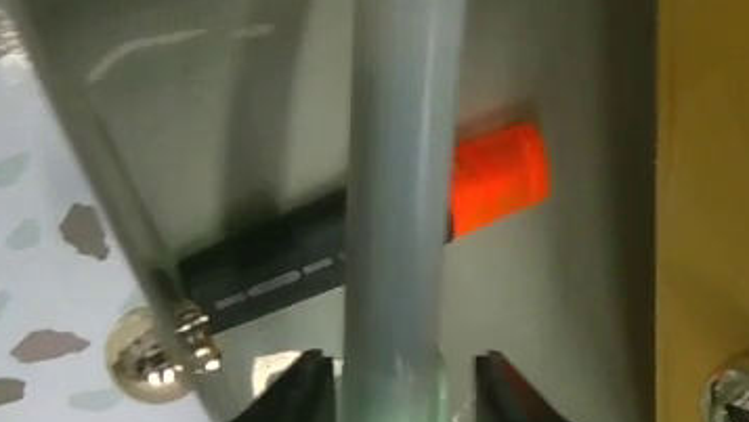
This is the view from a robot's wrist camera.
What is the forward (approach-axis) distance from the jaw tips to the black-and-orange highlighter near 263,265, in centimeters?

Approximately 4.8cm

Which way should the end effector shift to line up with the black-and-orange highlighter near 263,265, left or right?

Left

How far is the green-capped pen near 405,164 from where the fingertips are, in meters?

Approximately 0.045m

